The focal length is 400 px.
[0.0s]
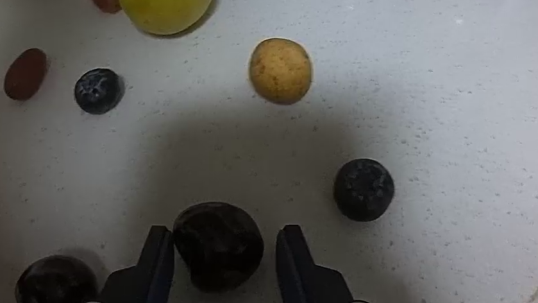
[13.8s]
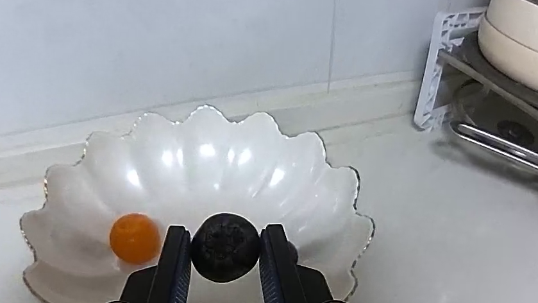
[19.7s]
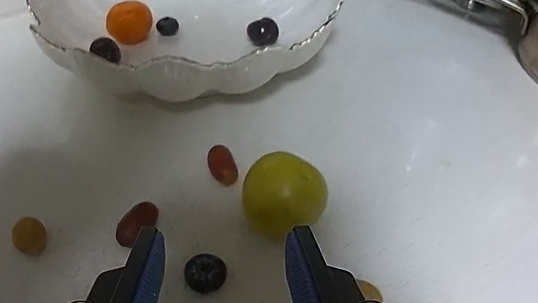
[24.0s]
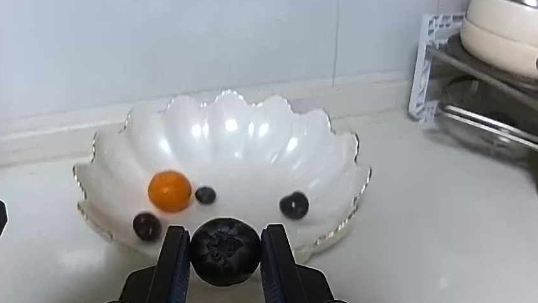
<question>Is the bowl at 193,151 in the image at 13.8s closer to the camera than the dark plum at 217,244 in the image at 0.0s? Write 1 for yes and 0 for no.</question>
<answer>0</answer>
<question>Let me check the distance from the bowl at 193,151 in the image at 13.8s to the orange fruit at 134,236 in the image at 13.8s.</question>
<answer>Approximately 125 millimeters.</answer>
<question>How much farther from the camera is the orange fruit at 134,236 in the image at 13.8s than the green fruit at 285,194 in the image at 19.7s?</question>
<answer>119 millimeters.</answer>
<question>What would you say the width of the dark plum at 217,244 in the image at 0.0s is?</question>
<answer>Approximately 25 millimeters.</answer>
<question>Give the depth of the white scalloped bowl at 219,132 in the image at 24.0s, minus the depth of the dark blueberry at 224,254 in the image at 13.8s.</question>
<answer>374 millimeters.</answer>
